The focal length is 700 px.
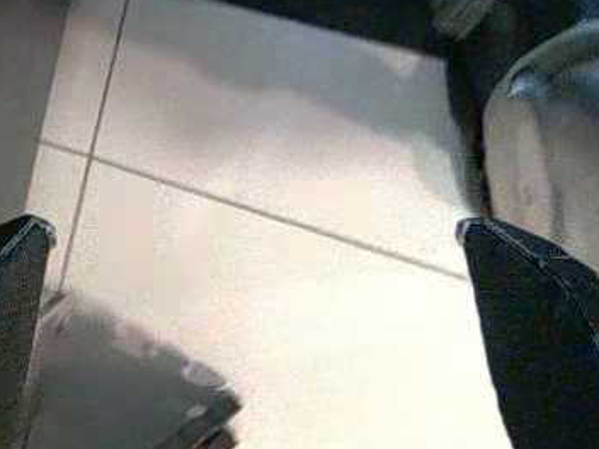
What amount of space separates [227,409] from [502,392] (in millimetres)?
629

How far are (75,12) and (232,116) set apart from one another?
18.5cm

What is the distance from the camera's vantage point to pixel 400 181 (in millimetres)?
630

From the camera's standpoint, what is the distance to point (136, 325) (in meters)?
0.705

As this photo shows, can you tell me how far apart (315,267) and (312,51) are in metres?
0.199

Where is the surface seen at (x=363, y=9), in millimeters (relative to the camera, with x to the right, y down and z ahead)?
(55, -187, 595)

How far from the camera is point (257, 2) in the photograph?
1.989 feet

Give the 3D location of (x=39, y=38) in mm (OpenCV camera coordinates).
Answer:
(-236, -170, 596)

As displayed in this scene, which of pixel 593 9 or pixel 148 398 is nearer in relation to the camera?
pixel 593 9

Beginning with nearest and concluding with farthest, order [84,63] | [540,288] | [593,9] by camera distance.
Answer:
[540,288]
[593,9]
[84,63]

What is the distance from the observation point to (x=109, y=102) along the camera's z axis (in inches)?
25.72

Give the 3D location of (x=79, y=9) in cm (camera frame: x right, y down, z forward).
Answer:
(-21.3, -20.8, 63.3)

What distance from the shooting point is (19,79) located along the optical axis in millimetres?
587

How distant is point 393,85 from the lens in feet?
2.003

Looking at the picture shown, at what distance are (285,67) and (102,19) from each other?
0.602 ft

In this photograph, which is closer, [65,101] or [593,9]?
[593,9]

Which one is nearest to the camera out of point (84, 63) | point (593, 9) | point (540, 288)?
point (540, 288)

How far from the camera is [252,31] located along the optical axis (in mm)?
617

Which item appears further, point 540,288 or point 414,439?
point 414,439

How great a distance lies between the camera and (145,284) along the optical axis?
27.25 inches

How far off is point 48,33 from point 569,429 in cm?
62.0

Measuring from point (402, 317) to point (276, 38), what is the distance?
0.911ft

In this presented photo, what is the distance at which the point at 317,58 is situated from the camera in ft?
2.014
